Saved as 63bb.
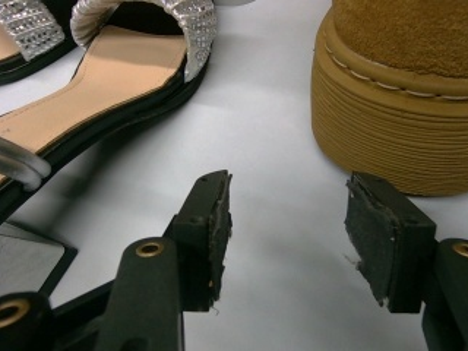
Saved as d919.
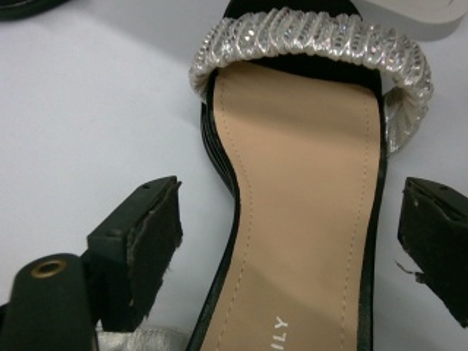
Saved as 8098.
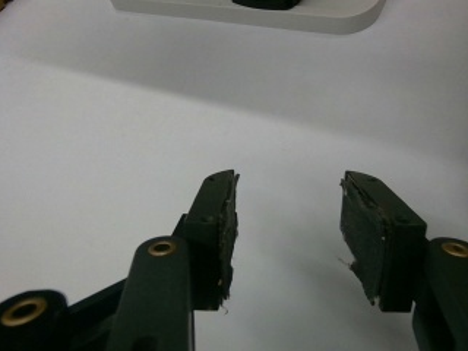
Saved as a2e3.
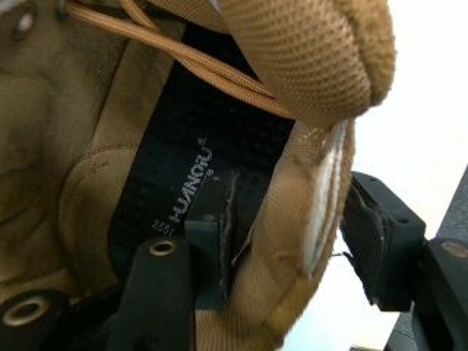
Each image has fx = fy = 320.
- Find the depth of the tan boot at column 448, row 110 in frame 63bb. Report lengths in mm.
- 87 mm
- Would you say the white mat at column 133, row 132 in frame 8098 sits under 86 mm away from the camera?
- No
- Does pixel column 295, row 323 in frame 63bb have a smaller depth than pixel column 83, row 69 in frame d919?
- Yes
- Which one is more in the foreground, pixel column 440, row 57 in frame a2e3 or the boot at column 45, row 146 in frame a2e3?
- The boot at column 45, row 146 in frame a2e3
